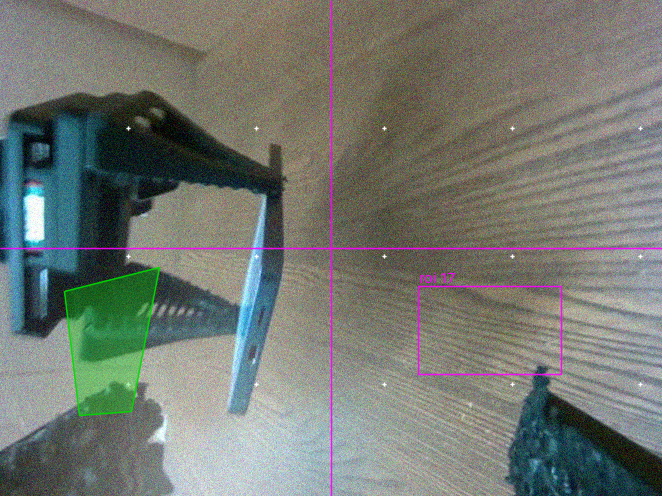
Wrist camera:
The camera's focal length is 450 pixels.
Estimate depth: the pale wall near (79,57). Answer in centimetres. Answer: ~77.7 cm.
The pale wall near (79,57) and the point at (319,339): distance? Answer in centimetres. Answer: ~68.3 cm.
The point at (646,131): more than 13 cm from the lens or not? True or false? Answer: True.
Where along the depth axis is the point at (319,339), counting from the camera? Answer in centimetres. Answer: ~45.8 cm.
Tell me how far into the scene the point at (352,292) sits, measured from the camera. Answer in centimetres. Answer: ~42.0 cm.
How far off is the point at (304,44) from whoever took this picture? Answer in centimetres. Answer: ~53.4 cm.
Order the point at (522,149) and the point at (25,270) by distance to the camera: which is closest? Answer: The point at (25,270).
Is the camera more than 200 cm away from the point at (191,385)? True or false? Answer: False.
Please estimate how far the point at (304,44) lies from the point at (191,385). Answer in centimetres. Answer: ~57.1 cm.
